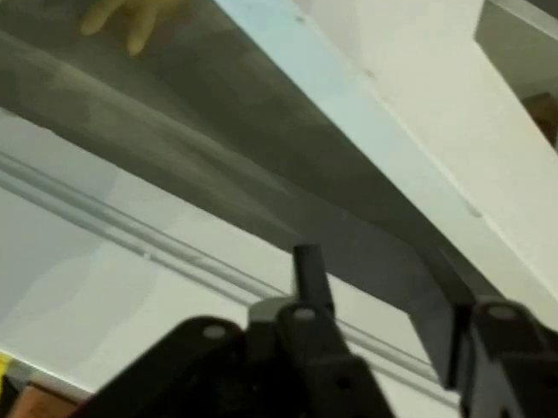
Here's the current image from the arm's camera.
**Question:** What's the depth to point (509, 398)?
**Answer:** 3.9 inches

**Question:** Tell me if point (465, 71) is nearer to the camera than 20 inches. Yes or no?
**Answer:** yes

**Question:** From the camera, how far is point (519, 364)?
**Answer:** 4.1 inches

**Question:** Between point (509, 398) and point (465, 71), what's the distance?
**Answer:** 6.5 inches

**Question:** Point (2, 306) nearer to the lens than point (395, 392)? Yes or no?
**Answer:** yes

**Question:** From the viewpoint of this shot, is point (436, 217) under 20 inches away? Yes or no?
**Answer:** yes

